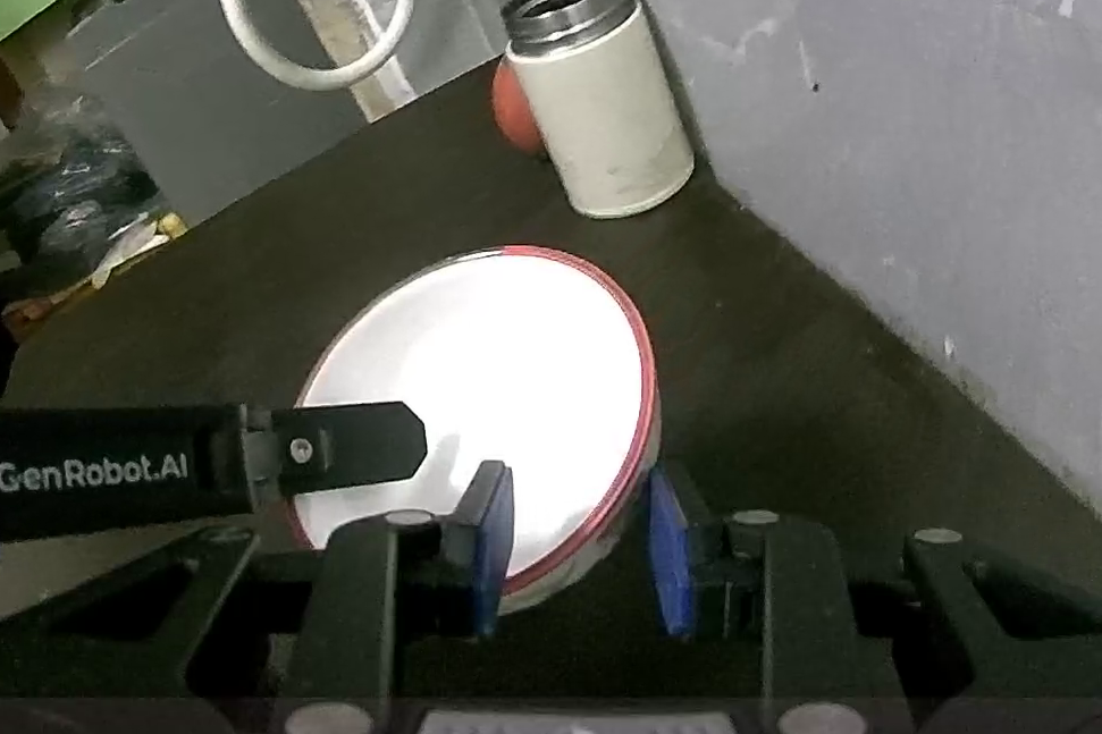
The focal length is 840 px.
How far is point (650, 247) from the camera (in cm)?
37.7
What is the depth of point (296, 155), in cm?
122.6
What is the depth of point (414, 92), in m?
0.868
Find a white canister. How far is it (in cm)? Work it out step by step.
Pixel: (581, 45)
Opposite edges: (535, 119), (661, 65)
Size in pixels = √((661 − 535)² + (119 − 65)²) = 137 px
Physical size ≈ 6.3 cm
Depth = focal length × physical size / size in pixels = 840 × 6.3 / 137 = 38.6 cm
